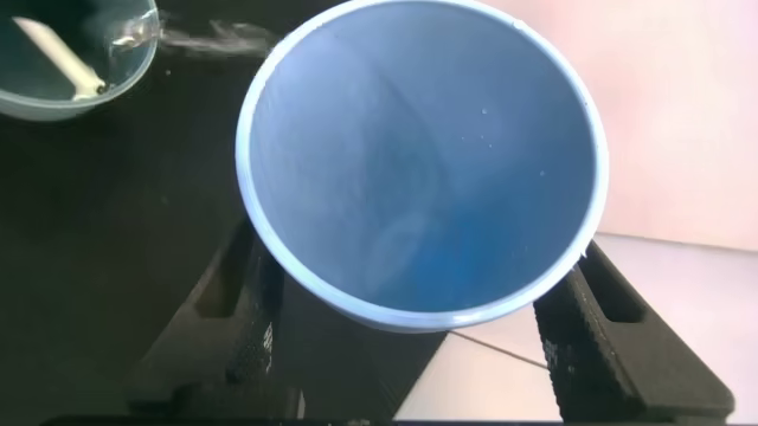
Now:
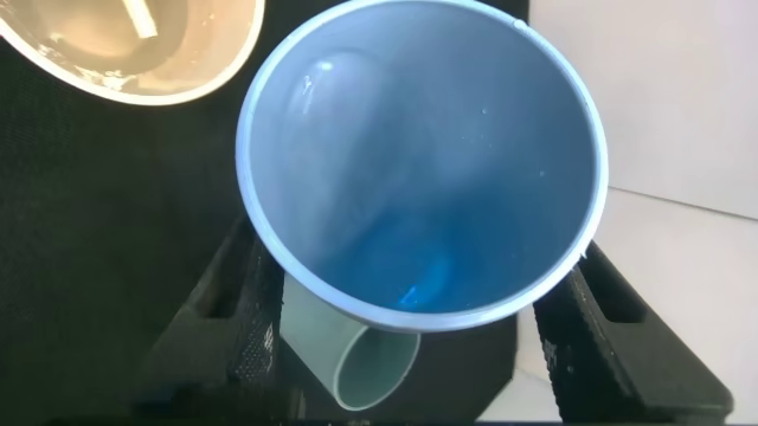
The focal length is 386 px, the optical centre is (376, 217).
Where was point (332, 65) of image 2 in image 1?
moved
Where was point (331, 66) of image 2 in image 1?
moved
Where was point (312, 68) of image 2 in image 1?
moved
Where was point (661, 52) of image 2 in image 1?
out of view
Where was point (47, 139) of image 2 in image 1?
out of view
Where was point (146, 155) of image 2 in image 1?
out of view
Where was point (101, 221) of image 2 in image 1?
out of view
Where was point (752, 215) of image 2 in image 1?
out of view
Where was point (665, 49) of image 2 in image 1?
out of view
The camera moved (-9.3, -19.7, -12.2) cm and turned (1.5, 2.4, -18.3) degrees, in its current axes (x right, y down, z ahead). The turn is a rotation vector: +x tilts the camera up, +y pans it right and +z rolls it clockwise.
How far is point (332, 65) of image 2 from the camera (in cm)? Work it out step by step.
In image 1: it moved, so can't triangulate
Depth by eye ≈ 10.1 cm
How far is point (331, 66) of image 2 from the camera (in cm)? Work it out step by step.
In image 1: it moved, so can't triangulate
Depth by eye ≈ 10.2 cm
